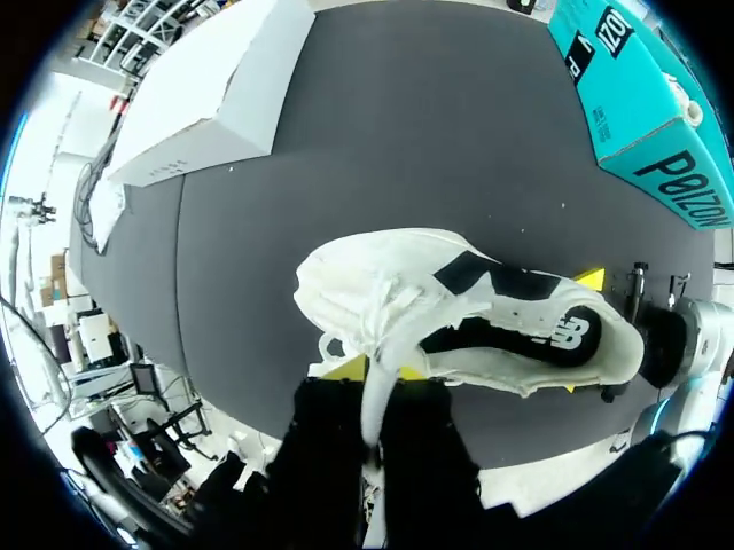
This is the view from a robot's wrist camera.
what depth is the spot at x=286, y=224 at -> The distance between the lens and the spot at x=286, y=224 is 9.6 inches.
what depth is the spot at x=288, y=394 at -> The distance between the lens and the spot at x=288, y=394 is 10.3 inches.
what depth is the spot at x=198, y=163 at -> The distance between the lens and the spot at x=198, y=163 is 9.6 inches.
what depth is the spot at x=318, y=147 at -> The distance between the lens and the spot at x=318, y=147 is 9.2 inches.
